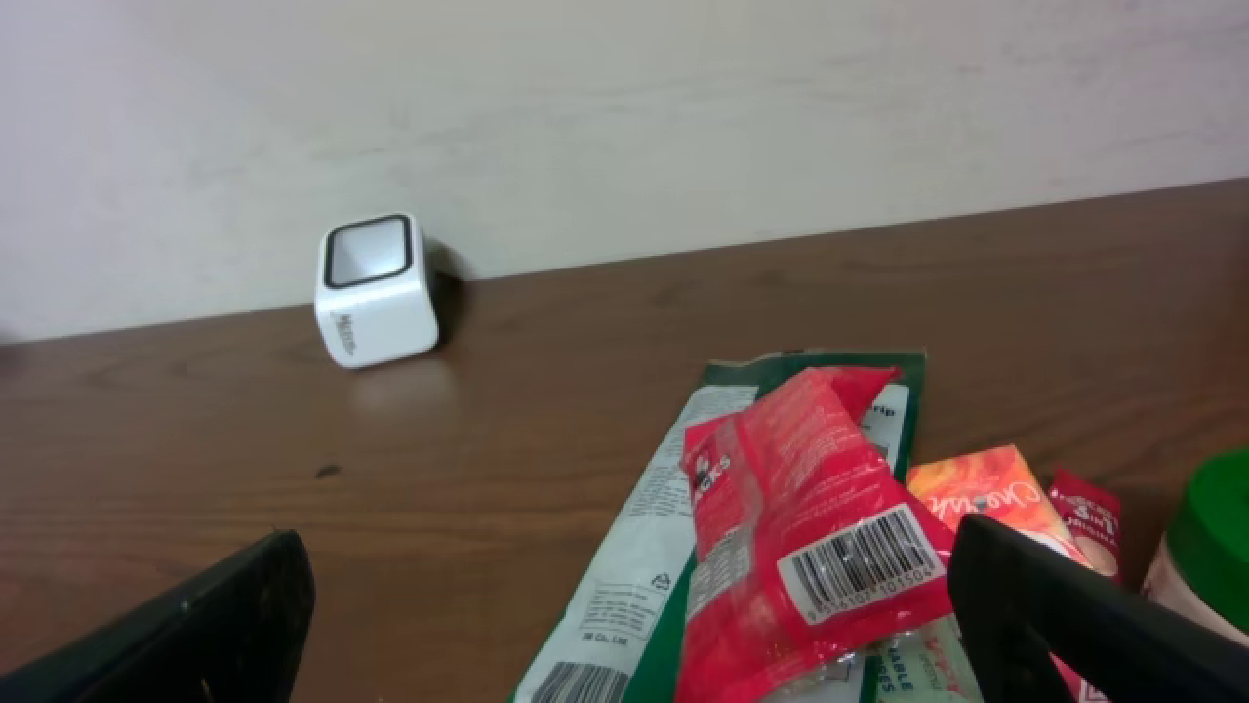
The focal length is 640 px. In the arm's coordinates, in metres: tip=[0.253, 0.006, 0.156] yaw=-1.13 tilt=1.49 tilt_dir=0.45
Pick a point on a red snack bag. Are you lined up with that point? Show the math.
Red snack bag: at (822, 549)
Going straight down, the gripper lands: below the image
Offset right in the image: about 0.048 m
Offset up in the image: about 0.070 m
Image right, in the arm's axes = (cos(yaw), sin(yaw)) = (cos(-1.13), sin(-1.13)) = (0.427, -0.904)
Image up, in the arm's axes = (-sin(yaw), cos(yaw)) = (0.904, 0.427)
Move = offset right * image right + offset up * image up = 0.048 * (0.427, -0.904) + 0.070 * (0.904, 0.427) = (0.084, -0.014) m
New position = tip + move = (0.253, 0.006) + (0.084, -0.014) = (0.337, -0.008) m
Distance to move = sqrt(0.084^2 + (-0.014)^2) = 0.085 m
Lined up (within 0.02 m)? 0.085 >= 0.02, so no
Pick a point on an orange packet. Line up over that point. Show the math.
Orange packet: at (982, 481)
Going straight down, the gripper lands: below the image
Offset right in the image: about 0.134 m
Offset up in the image: about 0.143 m
Image right, in the arm's axes = (cos(yaw), sin(yaw)) = (cos(-1.13), sin(-1.13)) = (0.427, -0.904)
Image up, in the arm's axes = (-sin(yaw), cos(yaw)) = (0.904, 0.427)
Move = offset right * image right + offset up * image up = 0.134 * (0.427, -0.904) + 0.143 * (0.904, 0.427) = (0.186, -0.060) m
New position = tip + move = (0.253, 0.006) + (0.186, -0.060) = (0.439, -0.054) m
Distance to move = sqrt(0.186^2 + (-0.060)^2) = 0.195 m
Already lined up (within 0.02 m)? 0.195 >= 0.02, so no
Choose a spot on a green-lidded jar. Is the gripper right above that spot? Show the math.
Green-lidded jar: at (1199, 573)
Going straight down, the gripper lands: below the image
Offset right in the image: about 0.159 m
Offset up in the image: about 0.068 m
Image right, in the arm's axes = (cos(yaw), sin(yaw)) = (cos(-1.13), sin(-1.13)) = (0.427, -0.904)
Image up, in the arm's axes = (-sin(yaw), cos(yaw)) = (0.904, 0.427)
Move = offset right * image right + offset up * image up = 0.159 * (0.427, -0.904) + 0.068 * (0.904, 0.427) = (0.129, -0.115) m
New position = tip + move = (0.253, 0.006) + (0.129, -0.115) = (0.382, -0.109) m
Distance to move = sqrt(0.129^2 + (-0.115)^2) = 0.173 m
Lined up (within 0.02 m)? 0.173 >= 0.02, so no
